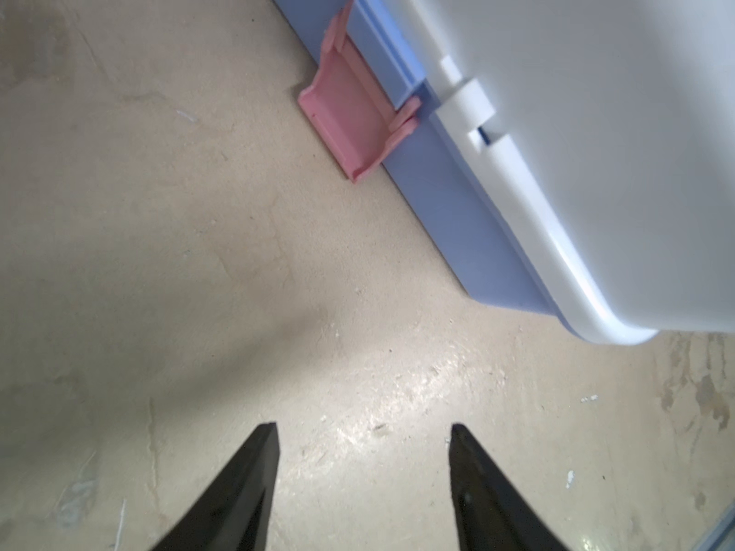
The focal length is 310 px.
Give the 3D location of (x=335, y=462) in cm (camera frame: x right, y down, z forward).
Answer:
(-1.7, 8.9, 15.9)

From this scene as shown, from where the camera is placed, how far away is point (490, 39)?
0.271 feet

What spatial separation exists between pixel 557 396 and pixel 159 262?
9.49 inches

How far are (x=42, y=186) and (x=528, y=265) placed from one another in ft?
0.643

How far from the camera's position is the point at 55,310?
0.125 m

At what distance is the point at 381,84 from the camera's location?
10.7cm

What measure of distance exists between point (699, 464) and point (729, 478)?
0.124 ft

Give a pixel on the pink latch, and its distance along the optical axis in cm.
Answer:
[352,124], 14.2 cm

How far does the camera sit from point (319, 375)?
157mm

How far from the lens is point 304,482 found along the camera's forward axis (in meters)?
0.154

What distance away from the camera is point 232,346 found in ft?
0.476

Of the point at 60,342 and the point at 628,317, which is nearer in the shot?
the point at 628,317

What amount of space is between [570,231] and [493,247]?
0.036 meters

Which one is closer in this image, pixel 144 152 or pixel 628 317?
pixel 628 317

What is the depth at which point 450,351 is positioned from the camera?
0.181 metres

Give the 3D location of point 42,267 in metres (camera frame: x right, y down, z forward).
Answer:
(-0.133, -0.003, 0.123)

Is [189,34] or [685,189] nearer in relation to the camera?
[685,189]

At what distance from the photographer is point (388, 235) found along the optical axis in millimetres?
171
